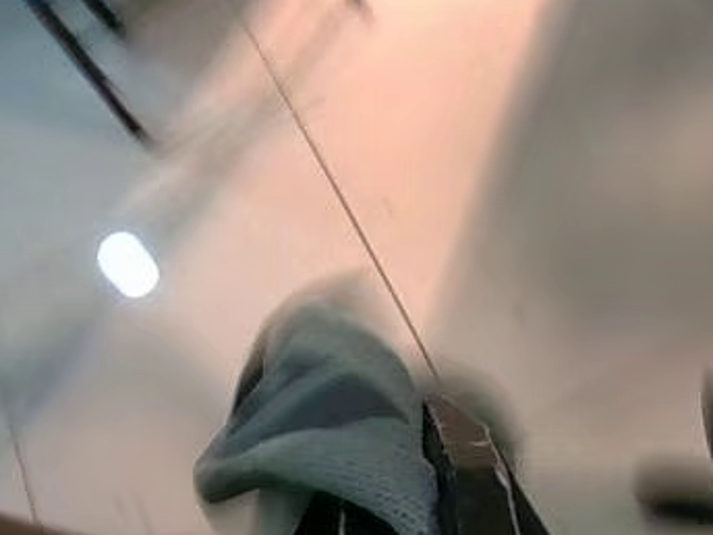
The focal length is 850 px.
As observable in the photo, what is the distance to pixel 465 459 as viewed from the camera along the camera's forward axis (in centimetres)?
8.3

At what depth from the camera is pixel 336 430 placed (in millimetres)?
86

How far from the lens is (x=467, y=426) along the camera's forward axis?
0.089 meters

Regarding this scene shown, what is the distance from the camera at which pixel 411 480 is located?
0.079m

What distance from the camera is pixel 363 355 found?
10.8cm

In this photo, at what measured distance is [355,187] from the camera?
1.235 meters
